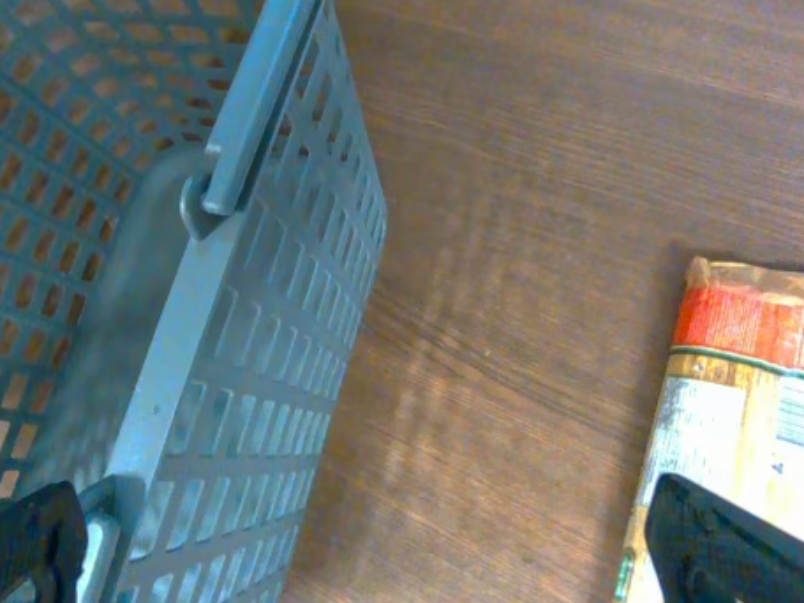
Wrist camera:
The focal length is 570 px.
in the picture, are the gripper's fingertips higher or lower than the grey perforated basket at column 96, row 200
Lower.

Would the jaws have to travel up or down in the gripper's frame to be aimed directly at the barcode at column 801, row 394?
Down.

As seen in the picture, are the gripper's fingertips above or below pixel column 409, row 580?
Above.

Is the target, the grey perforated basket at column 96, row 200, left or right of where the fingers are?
Left.

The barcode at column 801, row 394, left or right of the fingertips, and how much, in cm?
Right 25.1 cm.

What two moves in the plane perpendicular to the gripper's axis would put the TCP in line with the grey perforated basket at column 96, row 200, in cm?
Left 21.7 cm, down 4.9 cm.

